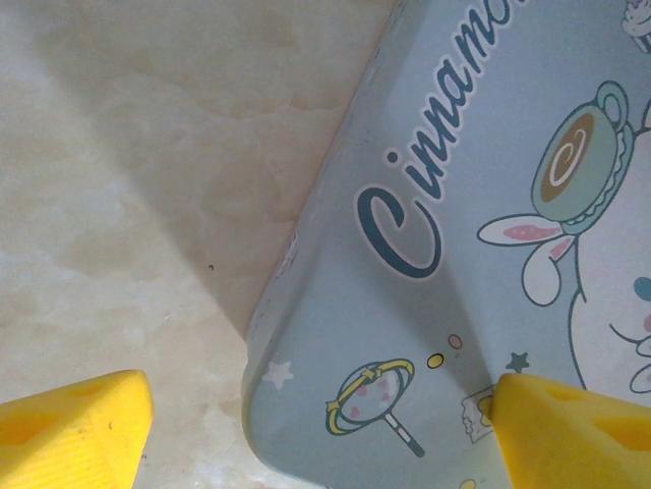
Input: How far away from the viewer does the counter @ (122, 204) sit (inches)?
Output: 5.7 inches.
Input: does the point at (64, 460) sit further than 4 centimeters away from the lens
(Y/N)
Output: Y.
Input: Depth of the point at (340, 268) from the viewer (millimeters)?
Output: 83 millimeters.
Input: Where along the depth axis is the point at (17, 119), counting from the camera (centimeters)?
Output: 13.7 centimeters.
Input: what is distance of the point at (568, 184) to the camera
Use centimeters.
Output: 9.2 centimeters.
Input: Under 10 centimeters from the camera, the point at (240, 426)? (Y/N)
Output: N.
